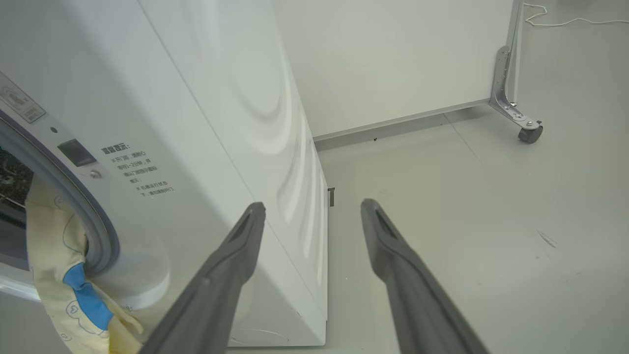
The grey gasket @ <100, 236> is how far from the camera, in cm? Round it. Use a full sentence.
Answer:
In camera coordinates, the grey gasket @ <100, 236> has a depth of 27 cm.
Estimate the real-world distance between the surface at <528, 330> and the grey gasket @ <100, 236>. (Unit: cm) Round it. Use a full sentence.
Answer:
distance from the surface at <528, 330> to the grey gasket @ <100, 236> is roughly 64 cm
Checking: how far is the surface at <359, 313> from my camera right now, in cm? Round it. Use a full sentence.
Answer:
Looking through the camera, the surface at <359, 313> is about 48 cm away.
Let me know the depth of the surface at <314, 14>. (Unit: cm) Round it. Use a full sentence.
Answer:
The surface at <314, 14> is at a depth of 63 cm.
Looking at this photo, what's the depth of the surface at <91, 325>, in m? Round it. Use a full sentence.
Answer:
From the viewpoint of this photo, the surface at <91, 325> is 0.32 m away.
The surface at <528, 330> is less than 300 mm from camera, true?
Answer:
No
